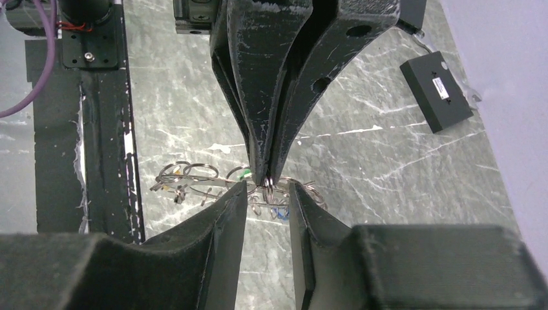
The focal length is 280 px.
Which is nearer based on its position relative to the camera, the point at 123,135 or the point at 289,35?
the point at 289,35

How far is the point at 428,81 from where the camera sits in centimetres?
57.3

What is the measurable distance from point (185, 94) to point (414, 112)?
0.45 meters

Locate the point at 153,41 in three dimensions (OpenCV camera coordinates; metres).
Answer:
(-0.205, -0.184, 0.454)

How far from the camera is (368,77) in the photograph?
0.56 m

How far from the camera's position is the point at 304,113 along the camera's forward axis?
0.13 meters

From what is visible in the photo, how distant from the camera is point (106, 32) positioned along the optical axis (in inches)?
16.77

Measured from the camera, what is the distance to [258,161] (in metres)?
0.15

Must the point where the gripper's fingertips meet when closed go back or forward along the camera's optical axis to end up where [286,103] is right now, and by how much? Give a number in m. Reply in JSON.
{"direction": "back", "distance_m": 0.029}

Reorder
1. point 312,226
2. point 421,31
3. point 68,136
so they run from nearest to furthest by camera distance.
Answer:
point 312,226 < point 68,136 < point 421,31

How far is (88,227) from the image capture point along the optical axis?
364mm

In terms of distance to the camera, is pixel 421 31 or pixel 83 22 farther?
pixel 421 31

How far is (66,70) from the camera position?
1.321ft

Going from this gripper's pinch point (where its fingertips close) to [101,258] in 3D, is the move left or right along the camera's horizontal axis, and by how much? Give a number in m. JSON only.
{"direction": "left", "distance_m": 0.016}

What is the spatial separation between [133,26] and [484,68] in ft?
2.33

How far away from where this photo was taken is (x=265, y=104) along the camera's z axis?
0.12 m

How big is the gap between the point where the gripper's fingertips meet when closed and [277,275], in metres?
0.32

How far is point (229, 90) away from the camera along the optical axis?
15.6cm

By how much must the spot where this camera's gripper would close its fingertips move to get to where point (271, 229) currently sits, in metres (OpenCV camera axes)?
(-0.006, 0.099, 0.285)

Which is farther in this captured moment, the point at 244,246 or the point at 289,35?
the point at 244,246

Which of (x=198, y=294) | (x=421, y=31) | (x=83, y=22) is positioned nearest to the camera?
(x=198, y=294)

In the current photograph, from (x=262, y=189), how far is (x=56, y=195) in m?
0.34

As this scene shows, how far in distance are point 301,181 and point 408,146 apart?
239 millimetres

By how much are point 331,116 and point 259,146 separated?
395 mm

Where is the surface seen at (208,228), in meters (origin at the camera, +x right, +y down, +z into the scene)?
(-0.021, 0.023, 0.085)

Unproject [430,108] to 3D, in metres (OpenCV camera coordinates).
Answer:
(0.305, -0.092, 0.562)

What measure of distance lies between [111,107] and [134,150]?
0.07 metres
